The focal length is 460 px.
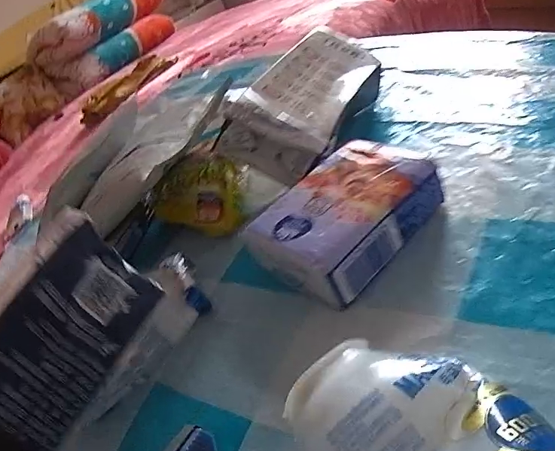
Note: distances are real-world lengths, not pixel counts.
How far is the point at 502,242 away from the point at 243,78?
349 mm

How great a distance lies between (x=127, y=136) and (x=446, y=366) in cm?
25.3

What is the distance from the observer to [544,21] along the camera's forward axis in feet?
6.09

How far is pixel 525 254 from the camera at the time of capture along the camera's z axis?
6.23 inches

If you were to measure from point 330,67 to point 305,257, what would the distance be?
0.16m

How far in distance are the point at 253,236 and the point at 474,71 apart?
8.20 inches

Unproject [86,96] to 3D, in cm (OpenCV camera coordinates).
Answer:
(-82.4, -54.9, 178.9)

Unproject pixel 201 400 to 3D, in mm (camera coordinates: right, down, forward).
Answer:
(-32, 66, 171)

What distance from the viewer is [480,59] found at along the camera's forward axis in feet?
1.00

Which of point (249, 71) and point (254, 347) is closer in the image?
point (254, 347)

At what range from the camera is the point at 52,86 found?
79.27 inches

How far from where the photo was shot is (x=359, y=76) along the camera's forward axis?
27.7 centimetres

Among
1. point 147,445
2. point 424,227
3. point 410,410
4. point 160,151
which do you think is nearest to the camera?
point 410,410

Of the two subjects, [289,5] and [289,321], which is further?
[289,5]

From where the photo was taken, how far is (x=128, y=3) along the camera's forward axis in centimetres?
203.6

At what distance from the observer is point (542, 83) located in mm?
251

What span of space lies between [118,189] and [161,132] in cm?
3.9

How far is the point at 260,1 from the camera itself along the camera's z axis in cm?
189.8

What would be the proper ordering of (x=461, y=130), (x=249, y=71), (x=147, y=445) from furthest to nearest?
(x=249, y=71), (x=461, y=130), (x=147, y=445)

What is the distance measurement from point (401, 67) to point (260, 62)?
18.9 cm

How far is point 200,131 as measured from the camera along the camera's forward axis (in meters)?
0.23

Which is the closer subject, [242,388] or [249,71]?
[242,388]

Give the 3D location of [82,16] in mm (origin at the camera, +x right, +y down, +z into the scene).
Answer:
(-956, -966, 1863)
